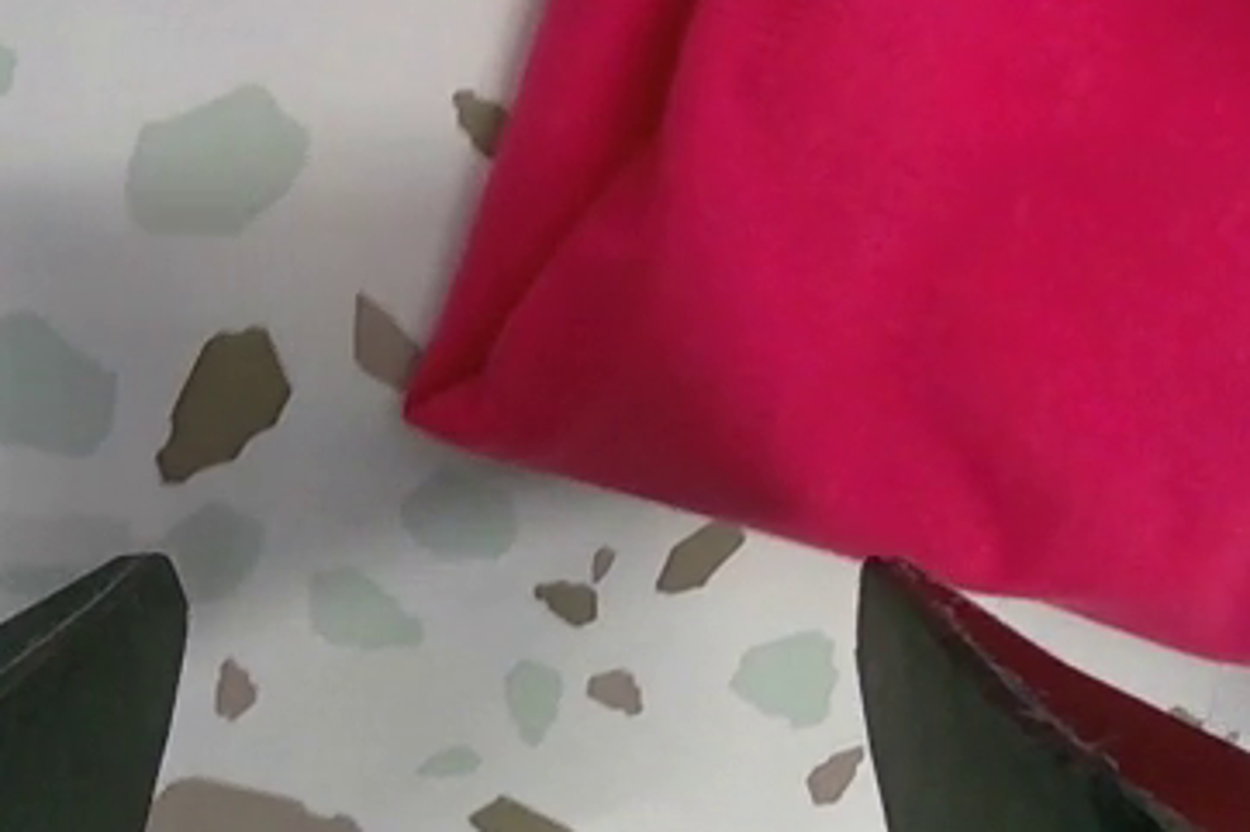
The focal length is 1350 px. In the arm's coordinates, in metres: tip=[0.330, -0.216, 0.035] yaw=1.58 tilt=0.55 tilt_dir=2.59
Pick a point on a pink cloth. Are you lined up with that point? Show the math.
Pink cloth: pixel (1085, 167)
Where the gripper would land: (467, 496)
Gap right in the picture ≈ 0.075 m
Gap up in the picture ≈ 0.039 m
Picture right, in the arm's axes = (cos(yaw), sin(yaw)) = (cos(1.58), sin(1.58)) = (-0.009, 1.000)
Picture up, in the arm's axes = (-sin(yaw), cos(yaw)) = (-1.000, -0.009)
Move = gap right × picture right + gap up × picture up = 0.075 × (-0.009, 1.000) + 0.039 × (-1.000, -0.009) = (-0.040, 0.075) m
Goal = tip + move = (0.330, -0.216) + (-0.040, 0.075) = (0.290, -0.141) m
Distance to move = √((-0.040)² + 0.075²) = 0.085 m
Lined up (within 0.02 m)? 0.085 ≥ 0.02, so no
